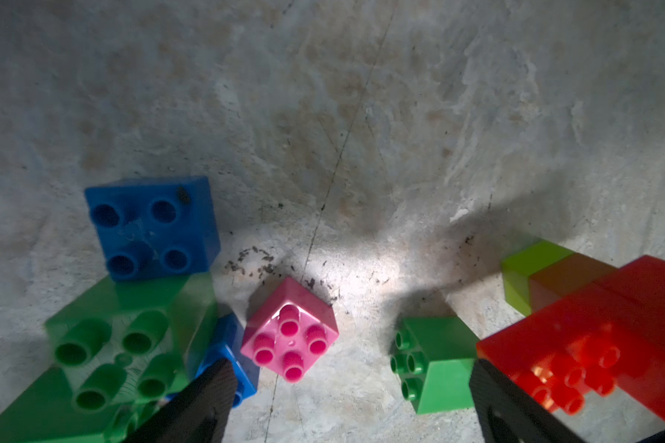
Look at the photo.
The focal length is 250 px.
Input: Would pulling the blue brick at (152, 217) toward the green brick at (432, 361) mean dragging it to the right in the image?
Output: yes
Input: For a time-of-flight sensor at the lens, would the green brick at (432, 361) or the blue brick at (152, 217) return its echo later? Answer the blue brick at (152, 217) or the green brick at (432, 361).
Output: the green brick
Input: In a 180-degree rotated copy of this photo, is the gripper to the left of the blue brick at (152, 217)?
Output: yes
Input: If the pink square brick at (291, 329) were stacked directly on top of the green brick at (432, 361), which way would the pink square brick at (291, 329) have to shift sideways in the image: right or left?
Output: right
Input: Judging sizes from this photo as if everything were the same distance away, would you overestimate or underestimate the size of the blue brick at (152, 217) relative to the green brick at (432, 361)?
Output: overestimate
